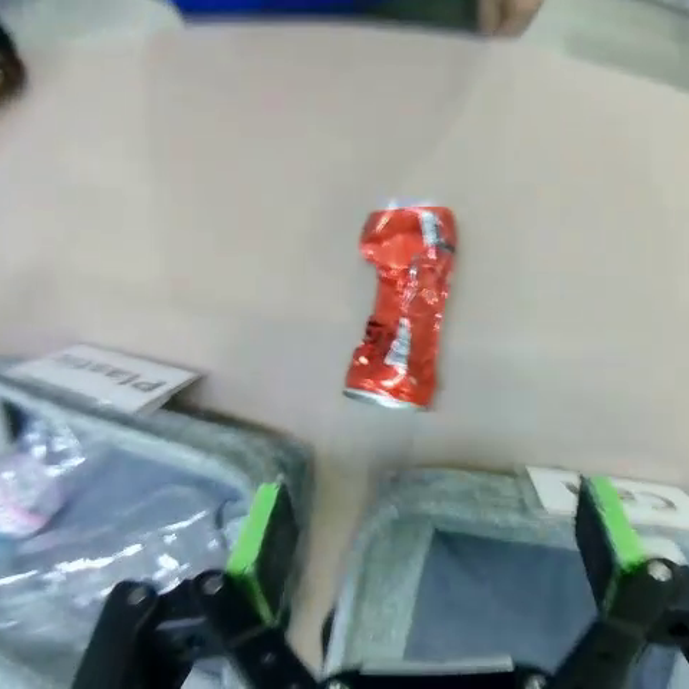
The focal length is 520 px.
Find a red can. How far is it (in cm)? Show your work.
Location: (399, 310)
Edge pixels: (391, 407), (411, 207)
Span in the image = √((411 - 391)² + (407 - 207)²) = 201 px
Real span ≈ 11.5 cm
Distance from the camera = focal length × real span / span in the image = 520 × 11.5 / 201 = 29.8 cm
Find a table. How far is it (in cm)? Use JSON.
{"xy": [653, 286], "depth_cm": 33.2}
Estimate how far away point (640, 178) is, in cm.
33.9
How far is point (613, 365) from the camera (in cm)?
32.8
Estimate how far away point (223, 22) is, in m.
0.363
